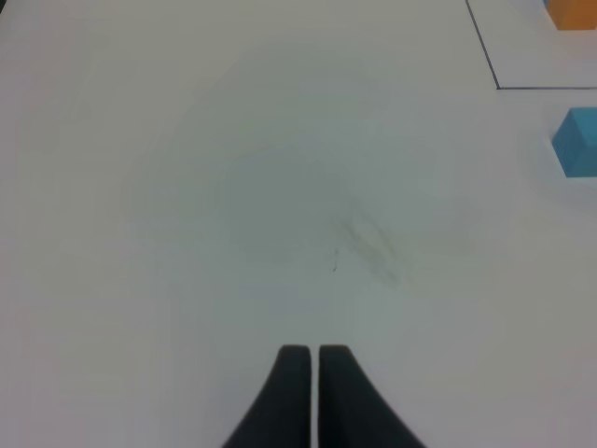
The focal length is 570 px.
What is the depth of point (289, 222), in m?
0.427
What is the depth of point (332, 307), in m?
0.387
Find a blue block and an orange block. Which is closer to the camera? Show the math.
Blue block: at (575, 140), depth ≈ 44.6 cm
Orange block: at (571, 14), depth ≈ 56.5 cm
Depths: 44.6 < 56.5
Closer to the camera: blue block
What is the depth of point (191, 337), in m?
0.372
